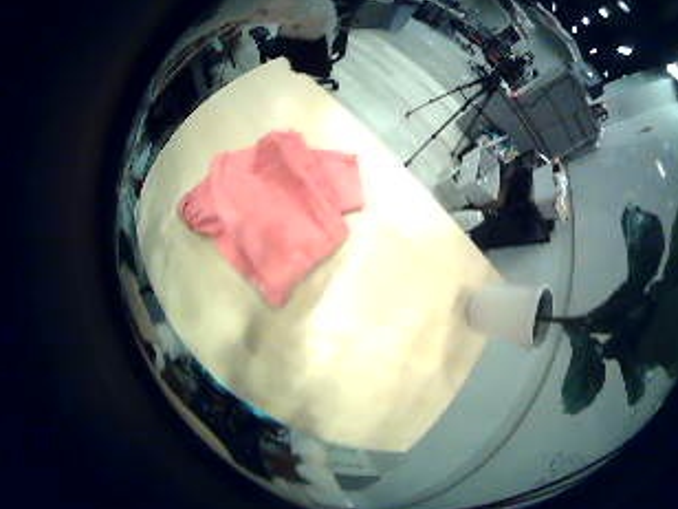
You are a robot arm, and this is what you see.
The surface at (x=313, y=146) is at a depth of 36.0 centimetres.
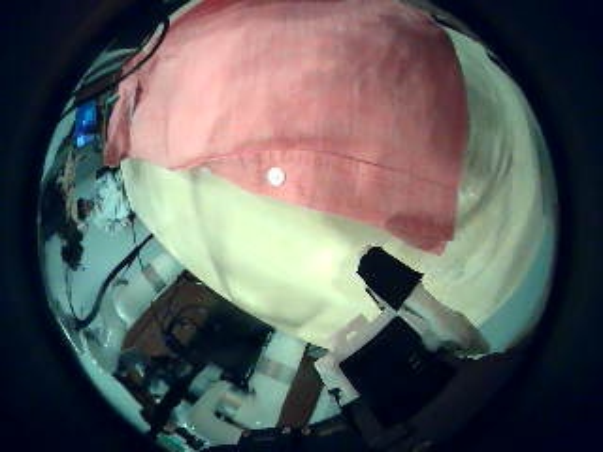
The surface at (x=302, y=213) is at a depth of 12.4 centimetres.
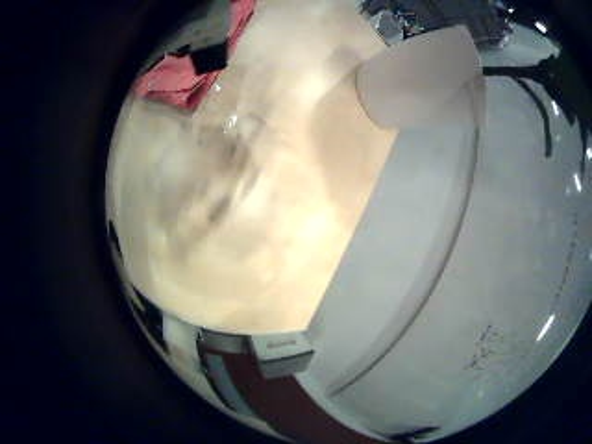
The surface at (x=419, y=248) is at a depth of 59.8 centimetres.
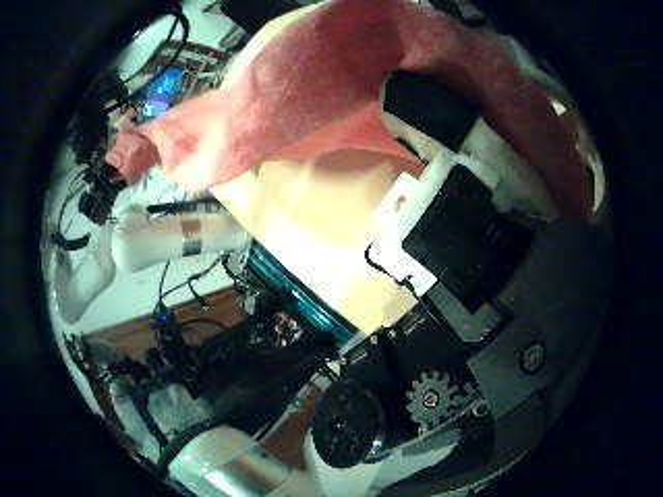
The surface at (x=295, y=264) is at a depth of 25.2 centimetres.
